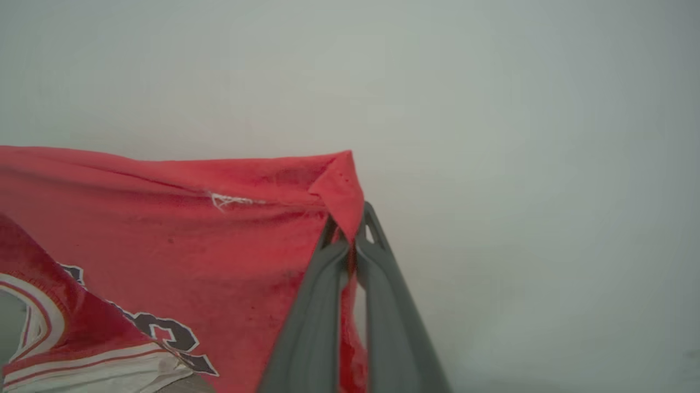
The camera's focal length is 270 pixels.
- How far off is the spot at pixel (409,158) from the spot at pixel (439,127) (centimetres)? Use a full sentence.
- As the crow flies, the spot at pixel (439,127) to the spot at pixel (409,158) is 3.5 centimetres.
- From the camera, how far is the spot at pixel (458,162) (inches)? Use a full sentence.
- The spot at pixel (458,162) sits 8.9 inches from the camera.
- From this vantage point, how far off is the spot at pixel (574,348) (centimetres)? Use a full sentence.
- The spot at pixel (574,348) appears at a camera distance of 29.5 centimetres.
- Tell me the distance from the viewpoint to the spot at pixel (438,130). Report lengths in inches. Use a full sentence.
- In camera coordinates, the spot at pixel (438,130) has a depth of 8.6 inches.
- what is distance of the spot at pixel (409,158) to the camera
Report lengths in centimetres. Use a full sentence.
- From where the picture was taken, the spot at pixel (409,158) is about 23.3 centimetres away.
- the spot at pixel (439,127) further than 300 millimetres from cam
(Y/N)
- N
